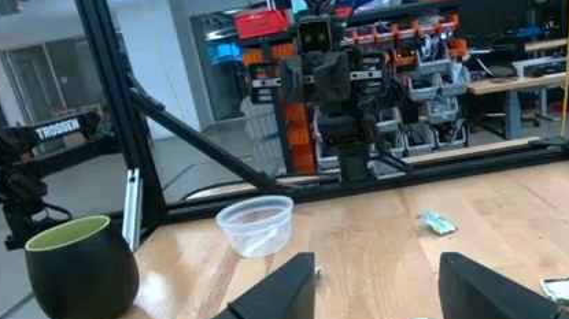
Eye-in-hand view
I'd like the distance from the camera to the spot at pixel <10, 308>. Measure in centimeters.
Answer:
~258.8 cm
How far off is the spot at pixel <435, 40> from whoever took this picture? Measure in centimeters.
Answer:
~217.4 cm
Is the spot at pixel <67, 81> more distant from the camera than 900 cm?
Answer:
no
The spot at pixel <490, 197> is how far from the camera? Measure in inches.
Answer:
~24.0 in
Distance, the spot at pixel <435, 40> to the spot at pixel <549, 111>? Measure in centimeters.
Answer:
~211.3 cm
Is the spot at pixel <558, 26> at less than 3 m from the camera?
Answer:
no
